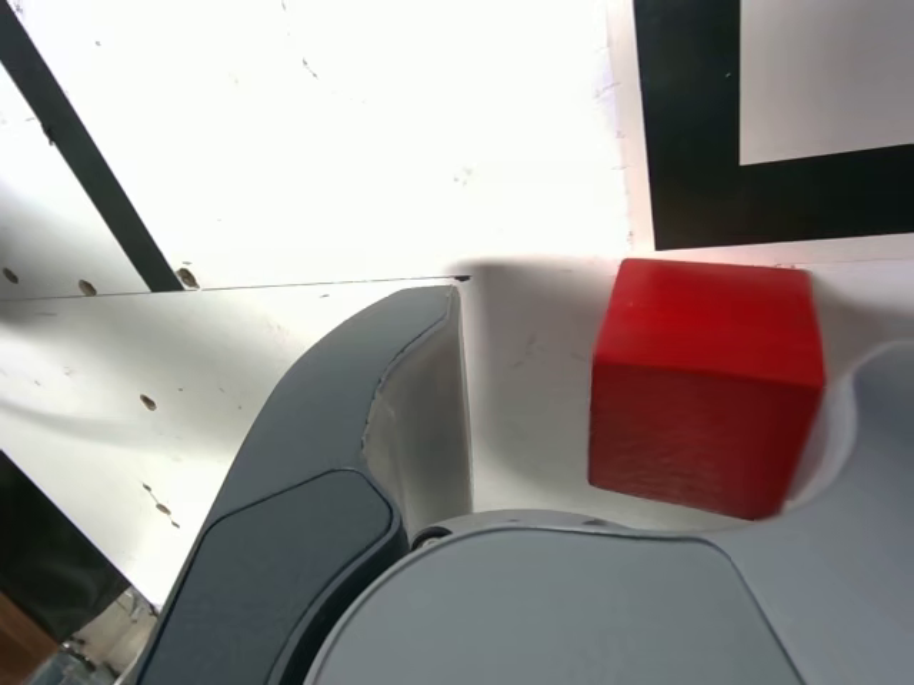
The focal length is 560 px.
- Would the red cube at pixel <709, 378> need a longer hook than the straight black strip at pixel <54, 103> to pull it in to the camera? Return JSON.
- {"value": "no"}
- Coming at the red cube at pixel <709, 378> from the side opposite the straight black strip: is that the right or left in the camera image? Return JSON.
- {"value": "right"}
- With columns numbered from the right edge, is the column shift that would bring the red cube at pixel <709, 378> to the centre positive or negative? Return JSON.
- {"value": "positive"}
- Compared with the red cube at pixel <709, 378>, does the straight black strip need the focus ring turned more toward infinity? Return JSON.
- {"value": "yes"}
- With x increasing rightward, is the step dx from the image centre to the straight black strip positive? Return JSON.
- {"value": "no"}
